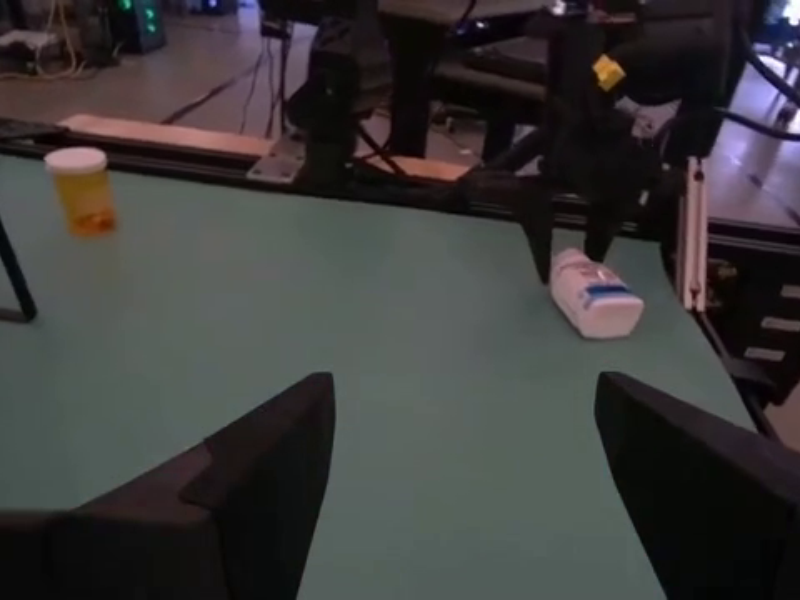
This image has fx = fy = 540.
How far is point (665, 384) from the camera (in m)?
0.398
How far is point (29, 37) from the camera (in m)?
3.402
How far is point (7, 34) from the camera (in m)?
3.411
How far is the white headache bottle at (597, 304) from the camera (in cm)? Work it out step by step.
Physical size ≈ 8.7 cm
Endpoints: (553, 262), (628, 333)
Size in pixels = √((628 − 553)² + (333 − 262)²) = 103 px
Depth = focal length × physical size ÷ size in pixels = 540 × 8.7 ÷ 103 = 45.6 cm
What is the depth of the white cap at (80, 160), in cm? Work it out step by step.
Physical size ≈ 4.8 cm
Endpoints: (45, 160), (105, 160)
Size in pixels = 105 − 45 = 60 px
Depth = focal length × physical size ÷ size in pixels = 540 × 4.8 ÷ 60 = 43.2 cm
